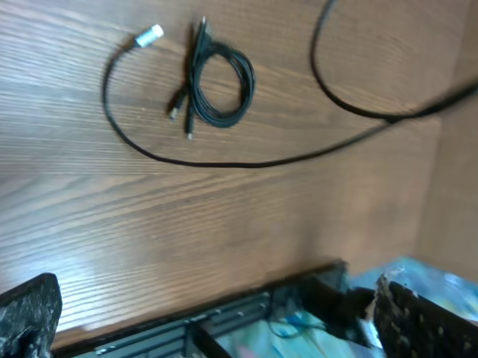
If I wanted my jaws lined up with the silver-tipped plug near (151, 35), how far would I slide sideways? Round it.
Answer: left by 8 cm
How far should the end effector advance along its axis to be level with the silver-tipped plug near (151, 35)? Round it.
Answer: about 33 cm
Vertical misalignment, gripper frame, to the silver-tipped plug near (151, 35): how much and which way? Round it.
Answer: up by 6 cm
